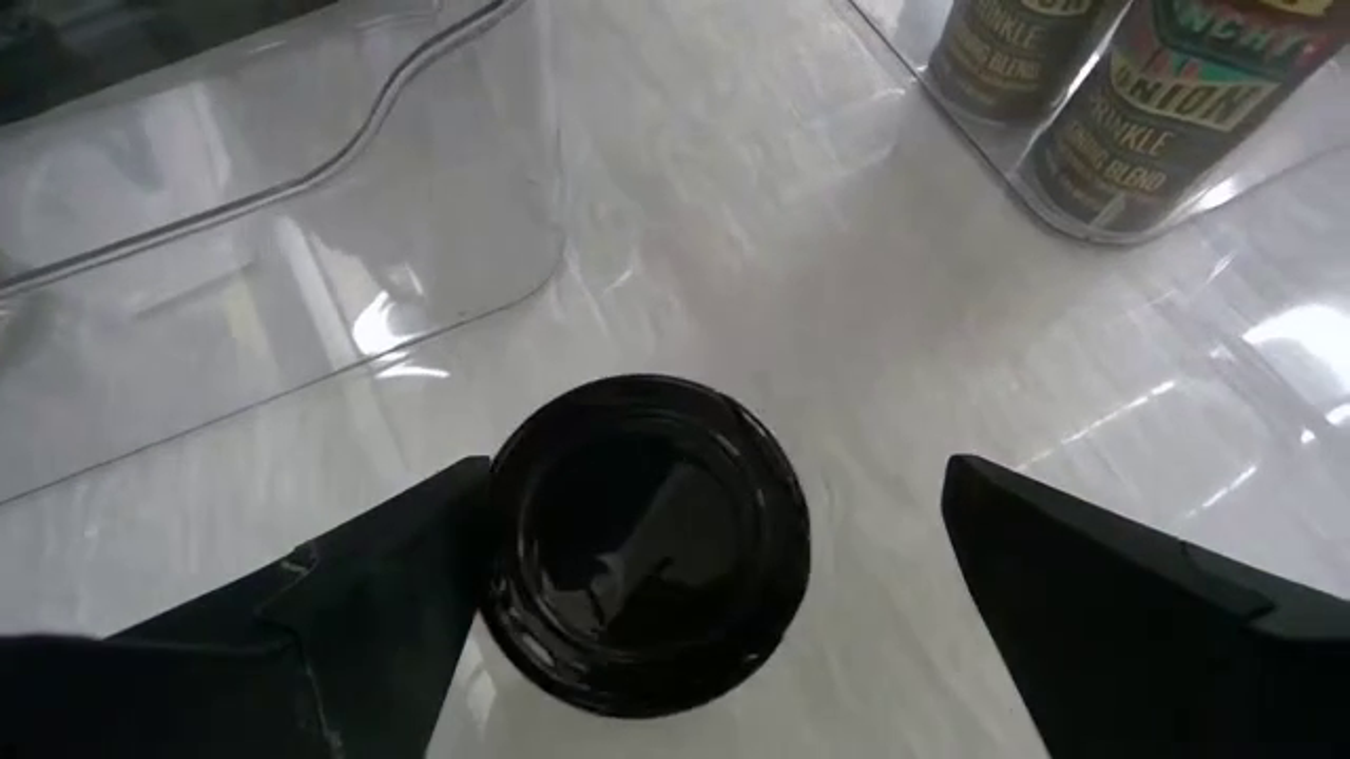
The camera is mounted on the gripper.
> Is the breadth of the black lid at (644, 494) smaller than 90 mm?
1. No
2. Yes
2. Yes
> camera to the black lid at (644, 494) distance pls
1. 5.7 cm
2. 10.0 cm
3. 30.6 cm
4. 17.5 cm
2. 10.0 cm
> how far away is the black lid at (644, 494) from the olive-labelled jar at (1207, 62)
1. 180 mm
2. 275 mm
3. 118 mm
1. 180 mm
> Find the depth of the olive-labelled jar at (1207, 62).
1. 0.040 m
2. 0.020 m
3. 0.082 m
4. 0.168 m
4. 0.168 m
